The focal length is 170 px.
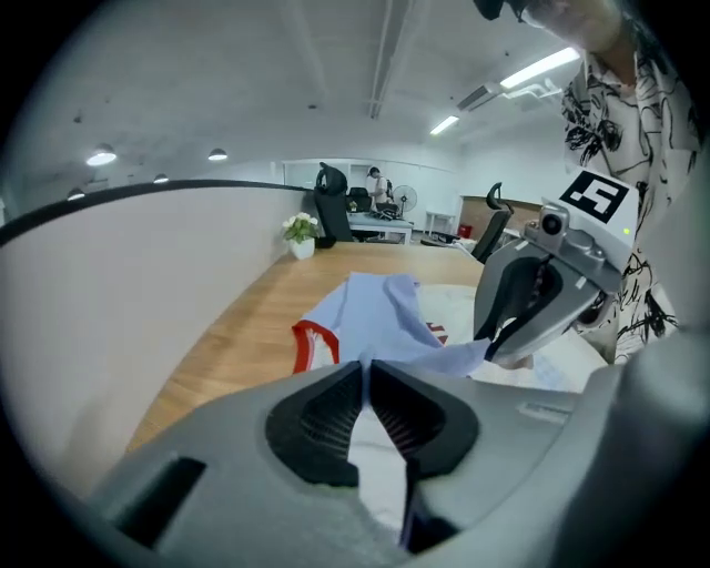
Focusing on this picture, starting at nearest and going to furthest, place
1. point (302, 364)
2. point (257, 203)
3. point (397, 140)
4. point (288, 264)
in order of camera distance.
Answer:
point (302, 364) → point (257, 203) → point (288, 264) → point (397, 140)

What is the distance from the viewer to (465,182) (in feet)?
13.97

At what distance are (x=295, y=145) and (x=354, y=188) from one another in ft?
10.94

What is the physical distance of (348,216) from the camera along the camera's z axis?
66.61 inches

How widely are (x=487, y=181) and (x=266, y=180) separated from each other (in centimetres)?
645.3

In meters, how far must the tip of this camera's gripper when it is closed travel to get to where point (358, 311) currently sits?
0.19

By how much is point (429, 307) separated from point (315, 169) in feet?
19.67

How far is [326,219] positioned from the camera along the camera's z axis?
80.7 cm

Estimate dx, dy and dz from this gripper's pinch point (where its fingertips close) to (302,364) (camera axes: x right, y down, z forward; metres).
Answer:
(-0.086, 0.056, 0.089)

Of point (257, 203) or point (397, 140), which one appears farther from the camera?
point (397, 140)

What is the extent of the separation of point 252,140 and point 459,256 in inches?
248.05

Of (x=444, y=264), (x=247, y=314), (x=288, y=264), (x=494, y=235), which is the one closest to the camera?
(x=247, y=314)

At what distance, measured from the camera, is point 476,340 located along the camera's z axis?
101 millimetres

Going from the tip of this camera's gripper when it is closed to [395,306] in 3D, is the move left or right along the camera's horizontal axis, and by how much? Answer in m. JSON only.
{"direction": "right", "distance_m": 0.056}

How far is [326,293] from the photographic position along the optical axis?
1.201 feet

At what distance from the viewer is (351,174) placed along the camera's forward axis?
181.27 inches

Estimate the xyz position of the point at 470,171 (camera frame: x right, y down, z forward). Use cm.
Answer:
(322.9, -324.3, 392.0)

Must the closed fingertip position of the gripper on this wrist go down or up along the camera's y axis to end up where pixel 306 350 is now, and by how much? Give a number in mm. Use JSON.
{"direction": "down", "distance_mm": 45}

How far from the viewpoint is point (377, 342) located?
0.24m

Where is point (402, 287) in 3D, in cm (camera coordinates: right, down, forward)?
(9.0, 1.6, 36.5)

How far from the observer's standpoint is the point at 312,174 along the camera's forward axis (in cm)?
487.1

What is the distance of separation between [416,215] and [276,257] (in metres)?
5.41

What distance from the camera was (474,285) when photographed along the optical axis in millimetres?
437

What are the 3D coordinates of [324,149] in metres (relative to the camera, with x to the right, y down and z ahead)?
(-1.106, -3.918, 4.173)

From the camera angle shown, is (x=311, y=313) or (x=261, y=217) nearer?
(x=311, y=313)

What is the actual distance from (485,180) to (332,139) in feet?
14.55

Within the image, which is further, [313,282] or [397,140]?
[397,140]
